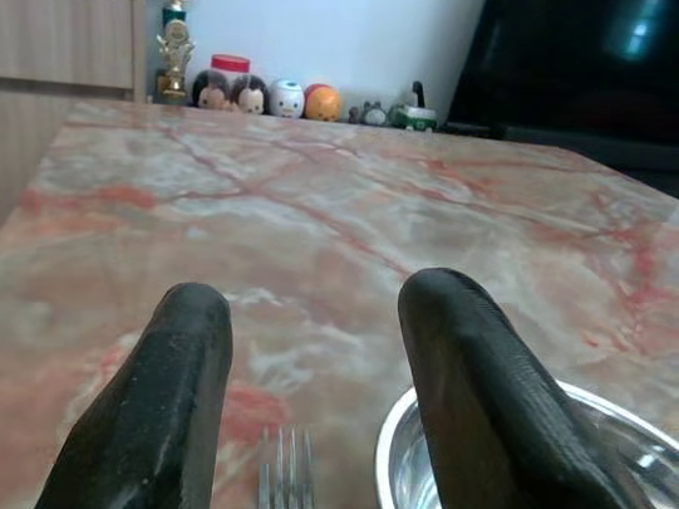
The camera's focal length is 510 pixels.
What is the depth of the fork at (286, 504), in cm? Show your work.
Real size ≈ 2.4 cm
Opposite edges: (257, 504), (315, 504)
Size in the image = 315 − 257 = 58 px
Depth = focal length × real size ÷ size in the image = 510 × 2.4 ÷ 58 = 21.1 cm
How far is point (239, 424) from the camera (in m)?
0.237
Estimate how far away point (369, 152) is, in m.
0.680
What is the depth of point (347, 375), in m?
0.278
